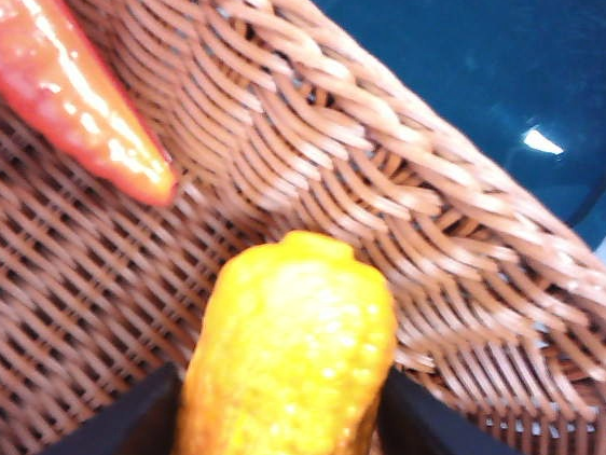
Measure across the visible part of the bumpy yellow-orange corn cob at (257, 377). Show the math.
Physical size ≈ 4.2 cm
Endpoints: (190, 363), (378, 404)
Apparent size = √((378 − 190)² + (404 − 363)²) = 192 px
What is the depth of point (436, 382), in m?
0.150
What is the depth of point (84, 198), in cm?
14.2
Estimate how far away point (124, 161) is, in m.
0.129
